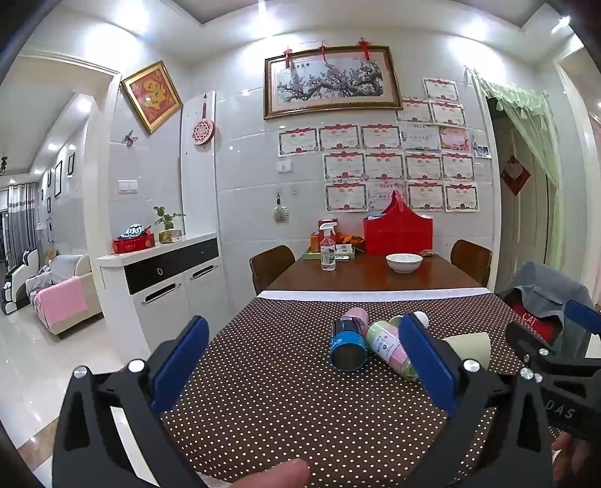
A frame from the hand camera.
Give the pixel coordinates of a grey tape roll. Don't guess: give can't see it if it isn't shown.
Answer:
can't see it
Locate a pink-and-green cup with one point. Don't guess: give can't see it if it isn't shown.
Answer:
(x=390, y=347)
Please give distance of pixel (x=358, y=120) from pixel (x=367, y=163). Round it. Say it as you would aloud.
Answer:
thirty-two centimetres
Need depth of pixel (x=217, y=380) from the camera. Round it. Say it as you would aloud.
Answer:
thirty-seven centimetres
